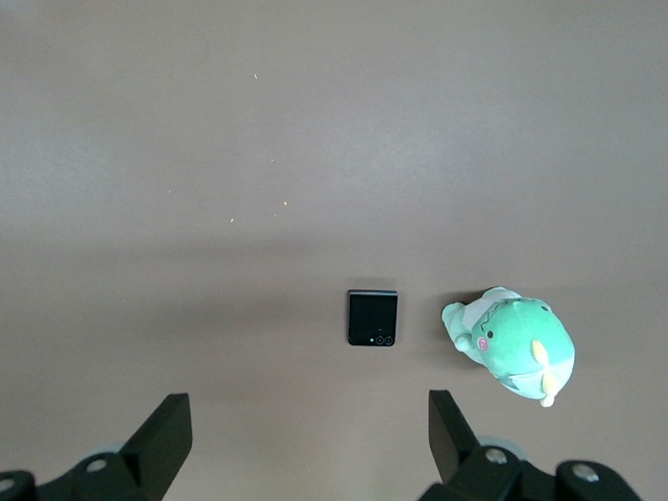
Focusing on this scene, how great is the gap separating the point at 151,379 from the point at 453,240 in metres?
0.506

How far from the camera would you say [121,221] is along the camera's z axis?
58.5 centimetres

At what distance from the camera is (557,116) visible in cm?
55.9

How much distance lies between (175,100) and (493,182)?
0.461 m

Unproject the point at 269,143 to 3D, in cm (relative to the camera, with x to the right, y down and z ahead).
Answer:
(-9.4, -15.3, 56.8)

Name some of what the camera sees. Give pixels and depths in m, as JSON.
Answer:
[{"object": "phone", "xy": [372, 317], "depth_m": 0.594}]

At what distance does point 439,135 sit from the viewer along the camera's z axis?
1.852 ft

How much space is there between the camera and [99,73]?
554mm

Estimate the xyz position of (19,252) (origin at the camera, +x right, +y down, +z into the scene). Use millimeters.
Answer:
(-469, 0, 592)

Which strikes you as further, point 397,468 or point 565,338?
point 397,468

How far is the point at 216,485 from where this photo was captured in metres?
0.651

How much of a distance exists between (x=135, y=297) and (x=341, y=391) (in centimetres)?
34.4

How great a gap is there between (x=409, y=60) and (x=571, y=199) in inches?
11.98

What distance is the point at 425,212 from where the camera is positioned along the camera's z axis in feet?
1.908

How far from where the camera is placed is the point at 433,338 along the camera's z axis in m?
0.611

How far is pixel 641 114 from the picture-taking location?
55.8 centimetres

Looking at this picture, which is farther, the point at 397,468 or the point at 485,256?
the point at 397,468
